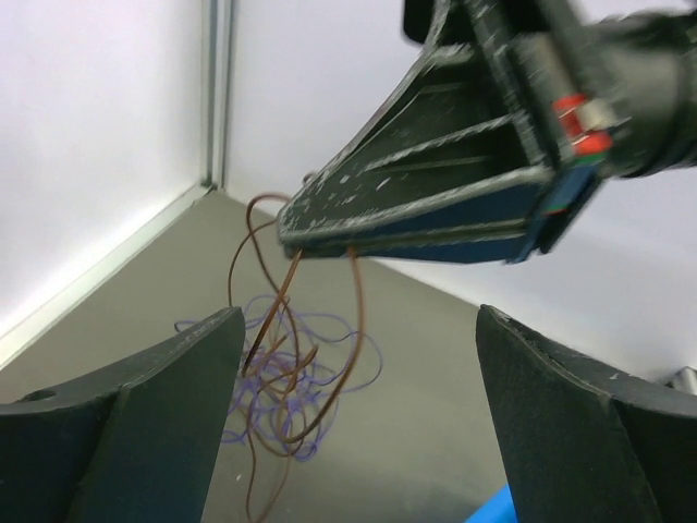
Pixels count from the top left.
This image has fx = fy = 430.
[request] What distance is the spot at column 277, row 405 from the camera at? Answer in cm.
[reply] 40 cm
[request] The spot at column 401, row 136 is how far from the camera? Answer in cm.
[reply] 14 cm
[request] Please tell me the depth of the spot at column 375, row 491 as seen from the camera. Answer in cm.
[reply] 37 cm
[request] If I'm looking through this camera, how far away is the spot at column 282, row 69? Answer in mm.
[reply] 518 mm
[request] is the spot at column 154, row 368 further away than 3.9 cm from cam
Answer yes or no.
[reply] yes
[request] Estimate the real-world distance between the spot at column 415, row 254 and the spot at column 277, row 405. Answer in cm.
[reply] 31 cm
